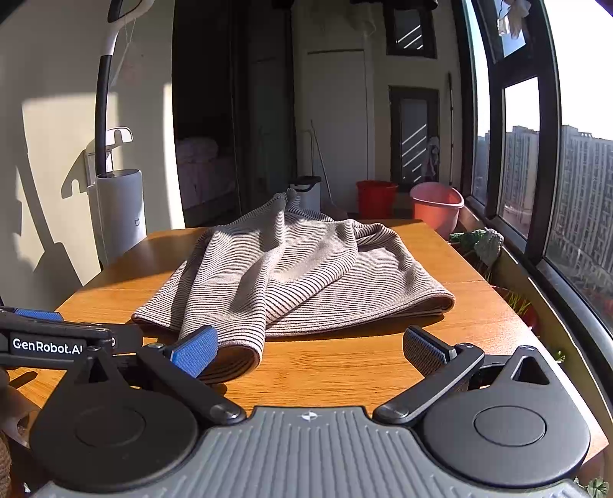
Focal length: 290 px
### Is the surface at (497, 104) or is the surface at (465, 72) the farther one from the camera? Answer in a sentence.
Given the surface at (497, 104) and the surface at (465, 72), the farther one from the lens is the surface at (465, 72).

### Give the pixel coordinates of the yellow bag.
I can't answer that: there isn't a yellow bag in the photo.

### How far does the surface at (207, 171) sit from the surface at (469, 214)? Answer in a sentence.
The real-world distance between the surface at (469, 214) and the surface at (207, 171) is approximately 2.11m.

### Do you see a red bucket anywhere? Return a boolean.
true

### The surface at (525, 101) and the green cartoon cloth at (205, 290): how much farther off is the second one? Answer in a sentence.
I can't answer that: there isn't a green cartoon cloth in the photo.

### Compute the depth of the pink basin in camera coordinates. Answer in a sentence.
The z-distance from the camera to the pink basin is 1.82m.

